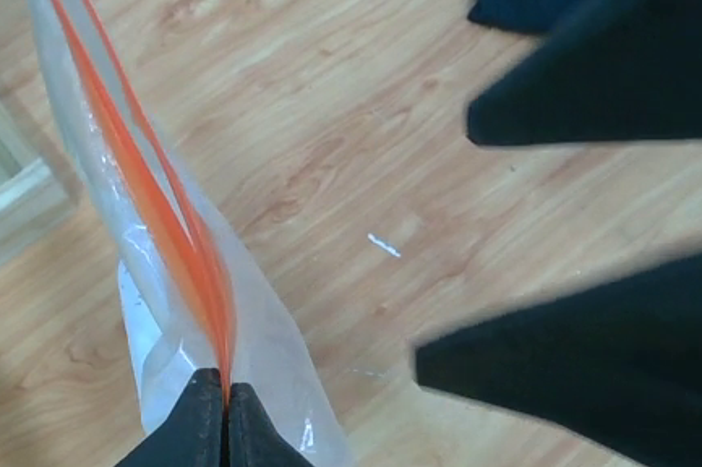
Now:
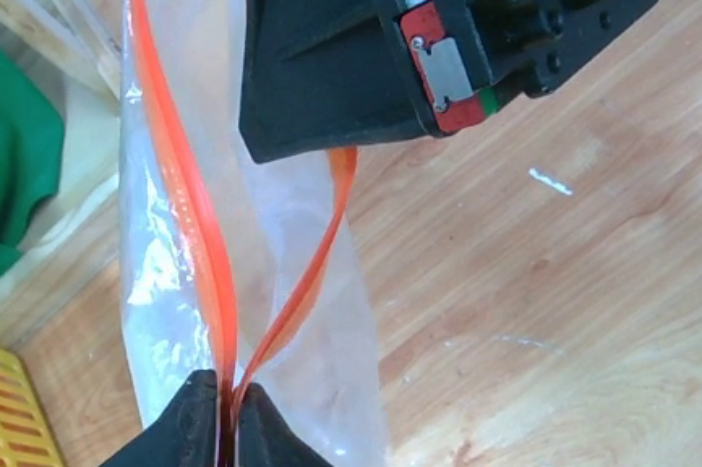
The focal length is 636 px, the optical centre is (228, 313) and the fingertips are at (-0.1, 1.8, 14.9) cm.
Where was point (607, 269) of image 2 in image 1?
[428, 316]
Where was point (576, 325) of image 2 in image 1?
[408, 359]
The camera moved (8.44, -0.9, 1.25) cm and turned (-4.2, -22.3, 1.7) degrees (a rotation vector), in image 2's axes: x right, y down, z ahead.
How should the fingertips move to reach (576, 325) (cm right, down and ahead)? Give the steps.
In image 1: (408, 359)
Lens distortion: small
Corrected for the turn = (408, 359) rotated by (4.2, 22.3, -1.7) degrees = (727, 306)
Shift in x = 727 − 576 = 151 px
Pixels from centre = 727 − 228 = 499 px
Depth = (focal length × move right − pixels from centre × move ahead) ÷ shift = (636 × 8.44 − 499 × 1.25) ÷ 151 = (5367.84 − 623.75) ÷ 151 = 4744.09 ÷ 151 = 31.4 cm
Right of the camera ≈ 17.3 cm
Down from the camera ≈ 0.6 cm
Offset = (right, down, depth) − fingertips = (17.3, 0.6, 31.4) − (-0.1, 1.8, 14.9) = (17.4, -1.2, 16.5) cm
Would closing now pinch that exact spot? no
